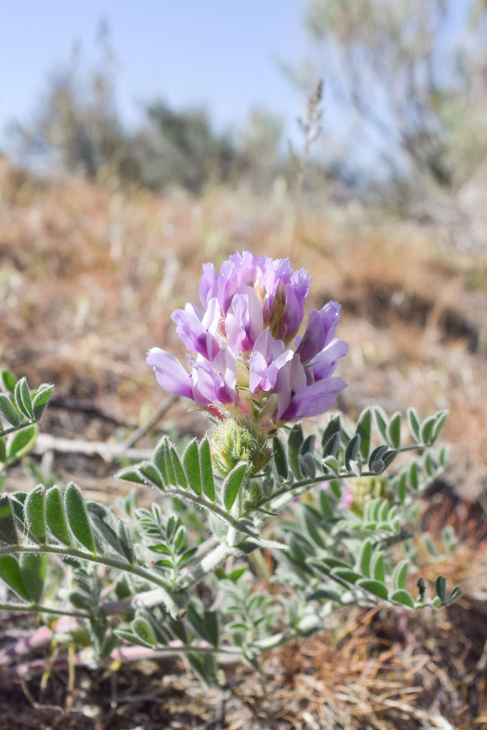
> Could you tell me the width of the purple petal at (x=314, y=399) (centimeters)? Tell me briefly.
About 0.6 cm, judging by the image.
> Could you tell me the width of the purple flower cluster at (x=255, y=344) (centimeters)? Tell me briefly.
Maybe 3.7 cm.
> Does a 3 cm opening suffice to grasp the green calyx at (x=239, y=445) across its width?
Yes.
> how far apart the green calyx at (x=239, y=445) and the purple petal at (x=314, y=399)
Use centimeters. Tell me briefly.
My estimate is 1.8 cm.
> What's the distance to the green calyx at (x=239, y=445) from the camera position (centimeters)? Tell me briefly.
14.6 cm from the camera.
